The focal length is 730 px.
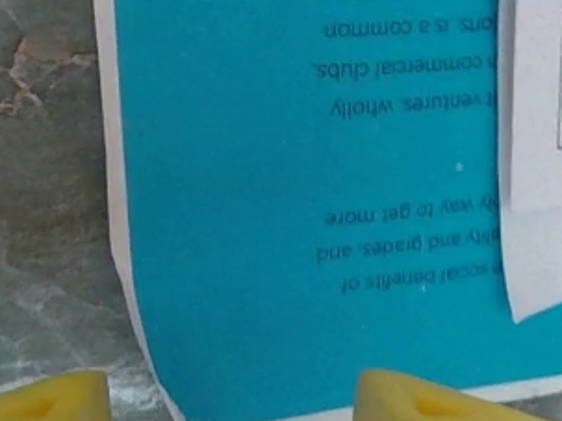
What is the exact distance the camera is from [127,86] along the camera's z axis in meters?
0.108

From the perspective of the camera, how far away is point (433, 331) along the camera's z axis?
13.8 cm

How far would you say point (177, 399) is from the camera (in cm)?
12.9

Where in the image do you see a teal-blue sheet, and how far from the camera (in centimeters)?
[282,63], 11.3 centimeters

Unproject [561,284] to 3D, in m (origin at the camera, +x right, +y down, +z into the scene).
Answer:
(0.052, 0.013, 0.141)

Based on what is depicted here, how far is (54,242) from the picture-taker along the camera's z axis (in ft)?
0.376

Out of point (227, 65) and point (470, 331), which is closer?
point (227, 65)

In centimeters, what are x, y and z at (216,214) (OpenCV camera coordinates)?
(-1.1, 0.0, 11.9)

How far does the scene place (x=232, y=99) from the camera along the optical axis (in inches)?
4.46

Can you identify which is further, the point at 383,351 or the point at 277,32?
the point at 383,351

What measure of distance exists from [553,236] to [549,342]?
0.023 meters

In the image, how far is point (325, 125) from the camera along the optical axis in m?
0.118

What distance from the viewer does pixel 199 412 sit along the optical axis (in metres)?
0.131

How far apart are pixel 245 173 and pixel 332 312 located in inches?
1.21

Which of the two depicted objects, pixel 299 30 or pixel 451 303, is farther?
pixel 451 303

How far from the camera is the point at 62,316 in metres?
0.119

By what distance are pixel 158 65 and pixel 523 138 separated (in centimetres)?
6.4

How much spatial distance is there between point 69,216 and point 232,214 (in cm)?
2.6
